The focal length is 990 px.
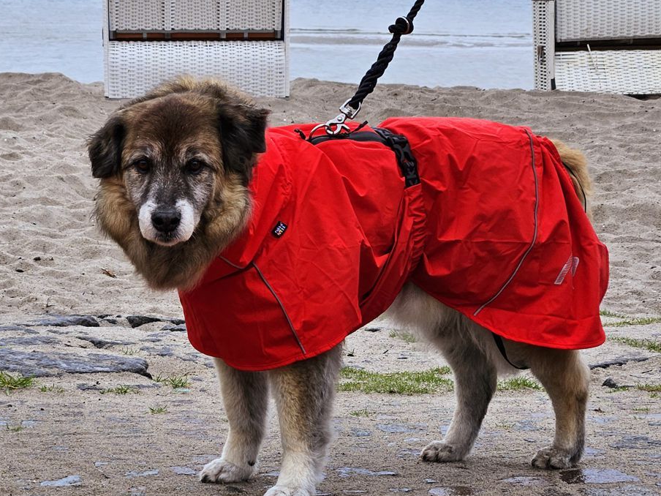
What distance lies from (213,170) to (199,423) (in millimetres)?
1619

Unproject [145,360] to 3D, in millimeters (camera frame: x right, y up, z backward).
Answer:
(-1033, -625, -5537)

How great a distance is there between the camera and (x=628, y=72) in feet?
42.4

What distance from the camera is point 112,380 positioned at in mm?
5193

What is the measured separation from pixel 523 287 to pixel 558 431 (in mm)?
647

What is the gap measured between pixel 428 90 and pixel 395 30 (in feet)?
28.6

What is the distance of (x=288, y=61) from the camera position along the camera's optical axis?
487 inches

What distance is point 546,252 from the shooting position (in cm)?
376

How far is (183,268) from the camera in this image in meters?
3.38

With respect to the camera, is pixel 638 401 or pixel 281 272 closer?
pixel 281 272

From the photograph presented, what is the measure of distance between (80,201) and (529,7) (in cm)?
2662

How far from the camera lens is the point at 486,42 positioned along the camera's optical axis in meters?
22.4

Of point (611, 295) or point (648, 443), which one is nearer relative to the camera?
point (648, 443)

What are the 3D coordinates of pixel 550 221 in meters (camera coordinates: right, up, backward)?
(0.85, 0.10, -3.76)

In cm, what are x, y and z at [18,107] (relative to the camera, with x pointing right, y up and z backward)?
(-374, 168, -1187)

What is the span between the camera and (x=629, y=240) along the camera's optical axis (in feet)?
26.6

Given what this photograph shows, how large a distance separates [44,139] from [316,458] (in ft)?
25.7

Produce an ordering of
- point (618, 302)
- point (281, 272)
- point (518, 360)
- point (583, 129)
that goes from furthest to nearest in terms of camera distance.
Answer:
point (583, 129) → point (618, 302) → point (518, 360) → point (281, 272)

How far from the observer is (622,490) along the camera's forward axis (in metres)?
3.60

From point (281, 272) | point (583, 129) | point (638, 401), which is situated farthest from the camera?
point (583, 129)

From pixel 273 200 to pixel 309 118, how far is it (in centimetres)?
826

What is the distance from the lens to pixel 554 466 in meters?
3.93

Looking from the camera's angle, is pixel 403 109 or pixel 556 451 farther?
pixel 403 109
